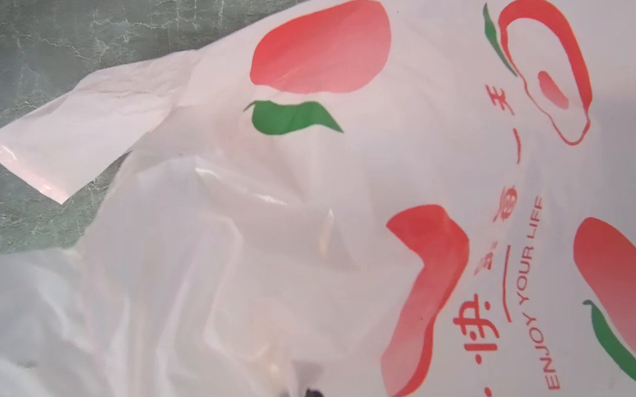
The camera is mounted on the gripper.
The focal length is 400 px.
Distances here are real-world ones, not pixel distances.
dist pixel (x=33, y=195) to pixel (x=214, y=25)	18.5 centimetres
pixel (x=214, y=25) camera depth	28.7 centimetres
front-most of pixel (x=33, y=195), pixel (x=483, y=329)	pixel (x=483, y=329)
